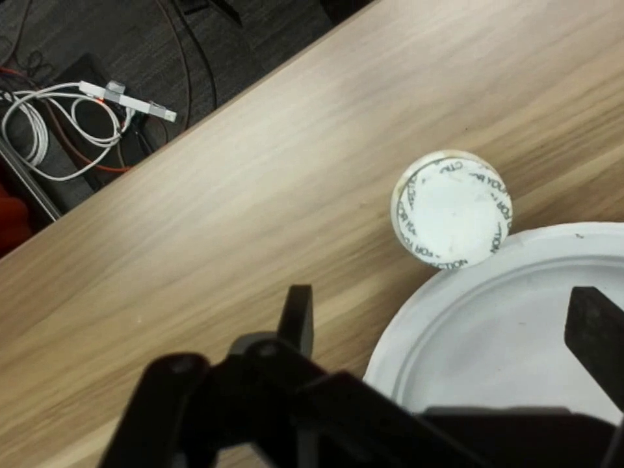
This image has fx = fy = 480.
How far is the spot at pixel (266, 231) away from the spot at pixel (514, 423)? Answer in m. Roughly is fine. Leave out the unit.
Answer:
0.19
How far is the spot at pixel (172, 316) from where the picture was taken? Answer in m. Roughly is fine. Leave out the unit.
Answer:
0.28
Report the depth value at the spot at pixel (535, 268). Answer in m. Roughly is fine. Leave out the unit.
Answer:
0.22
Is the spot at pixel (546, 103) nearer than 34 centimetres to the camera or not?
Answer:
yes
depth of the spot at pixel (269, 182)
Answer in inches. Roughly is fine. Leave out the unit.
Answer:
10
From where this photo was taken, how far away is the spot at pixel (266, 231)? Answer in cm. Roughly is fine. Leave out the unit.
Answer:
27
